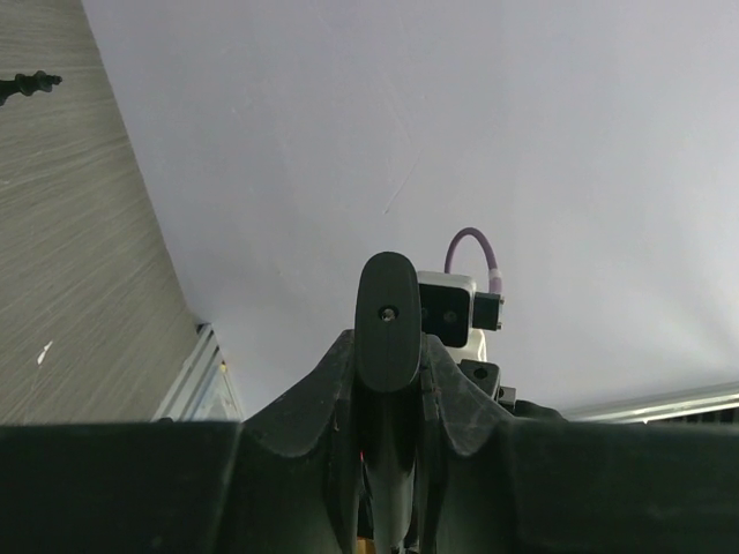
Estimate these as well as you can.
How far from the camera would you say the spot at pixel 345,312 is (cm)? 79.3 centimetres
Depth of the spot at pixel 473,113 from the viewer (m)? 0.675 metres
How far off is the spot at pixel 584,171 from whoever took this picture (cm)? 70.8 centimetres
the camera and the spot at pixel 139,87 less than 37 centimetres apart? No
